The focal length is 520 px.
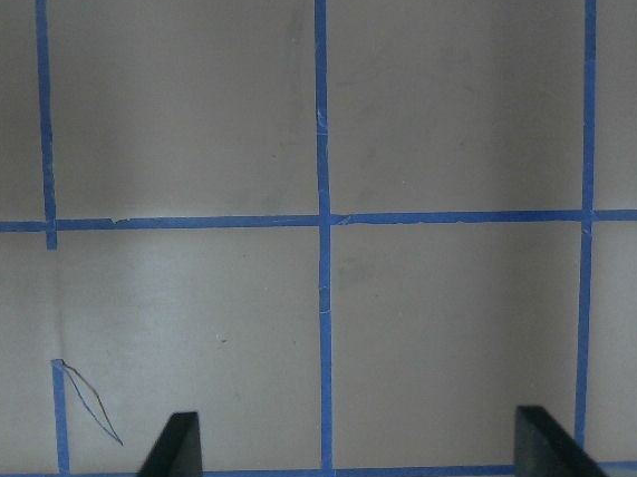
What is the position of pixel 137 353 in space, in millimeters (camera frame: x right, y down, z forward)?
(-166, 106, 477)

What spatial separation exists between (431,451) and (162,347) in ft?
0.884

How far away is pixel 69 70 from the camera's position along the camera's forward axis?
45.3 cm

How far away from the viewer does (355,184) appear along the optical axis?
1.529 ft

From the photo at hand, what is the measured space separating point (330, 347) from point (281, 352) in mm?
46

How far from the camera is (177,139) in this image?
1.509 feet

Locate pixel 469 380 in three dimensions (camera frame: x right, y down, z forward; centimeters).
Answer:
(14.0, 13.2, 48.4)

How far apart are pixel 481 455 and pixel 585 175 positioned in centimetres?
27.7

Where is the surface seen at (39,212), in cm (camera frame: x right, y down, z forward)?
(-25.0, -2.4, 46.4)

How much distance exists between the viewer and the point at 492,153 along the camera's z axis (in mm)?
465

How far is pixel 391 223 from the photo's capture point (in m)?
0.470

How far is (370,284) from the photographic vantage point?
47.5cm

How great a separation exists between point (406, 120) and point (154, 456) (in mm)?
392

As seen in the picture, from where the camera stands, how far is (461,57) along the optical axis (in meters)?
0.457

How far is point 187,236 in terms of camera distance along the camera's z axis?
0.468 metres

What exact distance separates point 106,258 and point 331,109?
0.797 feet

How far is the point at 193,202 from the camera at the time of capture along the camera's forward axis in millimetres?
465

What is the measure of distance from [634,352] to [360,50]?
1.231 feet
